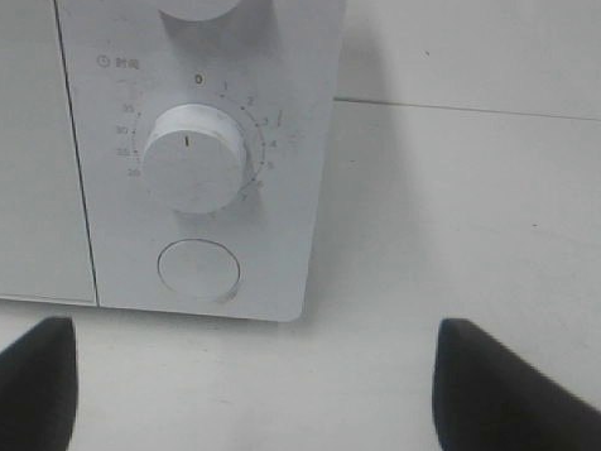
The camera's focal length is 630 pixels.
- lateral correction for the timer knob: 21 mm left.
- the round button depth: 273 mm.
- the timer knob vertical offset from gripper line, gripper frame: 7 mm up.
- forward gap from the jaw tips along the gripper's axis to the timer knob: 106 mm.
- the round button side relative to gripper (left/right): Left.
